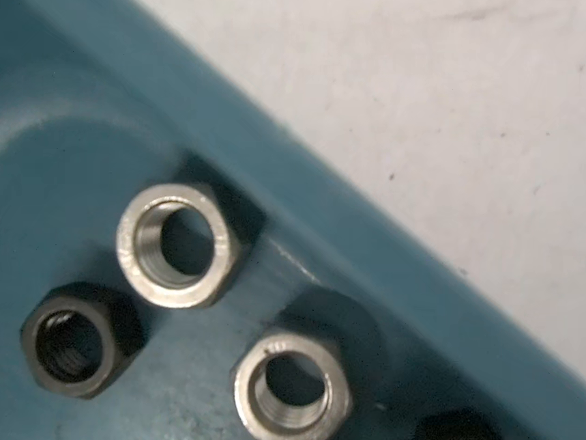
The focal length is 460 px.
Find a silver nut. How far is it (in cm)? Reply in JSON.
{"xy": [174, 290], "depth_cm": 9.2}
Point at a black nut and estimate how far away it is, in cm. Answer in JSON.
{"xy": [83, 339], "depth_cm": 10.4}
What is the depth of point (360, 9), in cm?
9.7
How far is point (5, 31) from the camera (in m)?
0.100
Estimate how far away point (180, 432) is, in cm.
10.8
